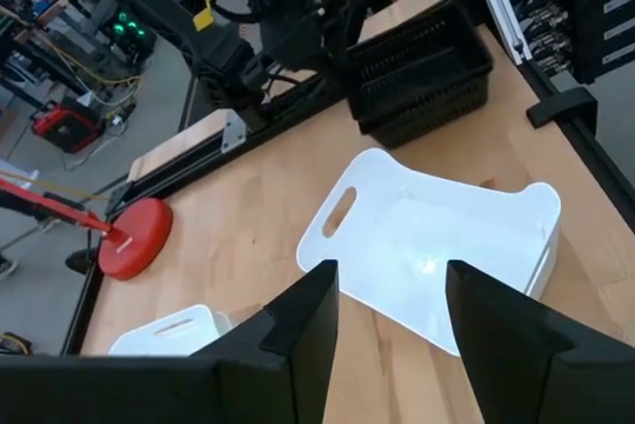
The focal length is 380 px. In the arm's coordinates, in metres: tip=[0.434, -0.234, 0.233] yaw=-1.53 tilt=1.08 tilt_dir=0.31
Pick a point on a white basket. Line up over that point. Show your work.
White basket: at (422, 219)
Spot straight below the gripper: (512, 420)
Gap right in the picture ≈ -0.042 m
Gap up in the picture ≈ 0.183 m
Picture right, in the arm's axes = (cos(yaw), sin(yaw)) = (cos(-1.53), sin(-1.53)) = (0.041, -0.999)
Picture up, in the arm's axes = (-sin(yaw), cos(yaw)) = (0.999, 0.041)
Move = gap right × picture right + gap up × picture up = -0.042 × (0.041, -0.999) + 0.183 × (0.999, 0.041) = (0.181, 0.049) m
Goal = tip + move = (0.434, -0.234) + (0.181, 0.049) = (0.615, -0.185) m
Distance to move = √(0.181² + 0.049²) = 0.188 m
Already lined up (within 0.02 m)? 0.188 ≥ 0.02, so no
